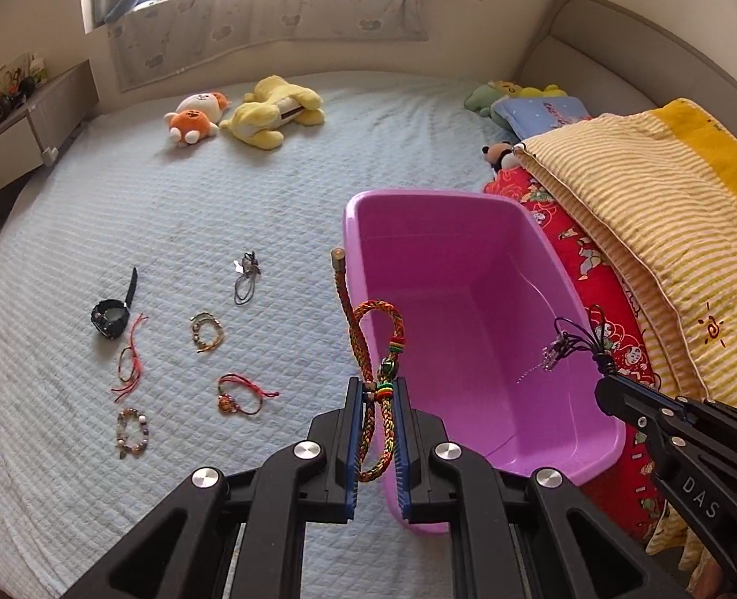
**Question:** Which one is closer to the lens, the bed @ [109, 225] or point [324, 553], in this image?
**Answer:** Point [324, 553]

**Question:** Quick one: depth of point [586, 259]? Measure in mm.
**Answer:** 347 mm

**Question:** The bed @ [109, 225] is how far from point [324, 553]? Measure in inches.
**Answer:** 28.2 in

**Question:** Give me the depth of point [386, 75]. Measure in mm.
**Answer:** 1017 mm

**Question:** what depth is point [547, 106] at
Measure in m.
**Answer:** 0.725 m

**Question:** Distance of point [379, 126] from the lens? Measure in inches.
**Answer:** 31.6 in

